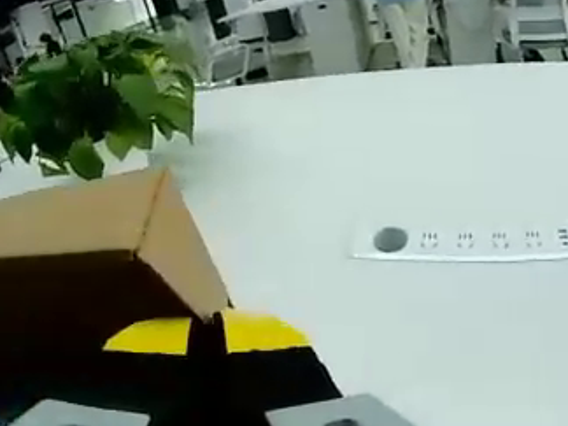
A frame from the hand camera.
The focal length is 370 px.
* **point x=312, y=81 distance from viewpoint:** 0.88m
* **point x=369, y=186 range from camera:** 0.50m
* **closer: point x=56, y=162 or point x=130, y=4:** point x=56, y=162
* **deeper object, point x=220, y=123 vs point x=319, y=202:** point x=220, y=123
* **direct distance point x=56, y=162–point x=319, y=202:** 0.40m
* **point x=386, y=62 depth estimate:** 3.15m
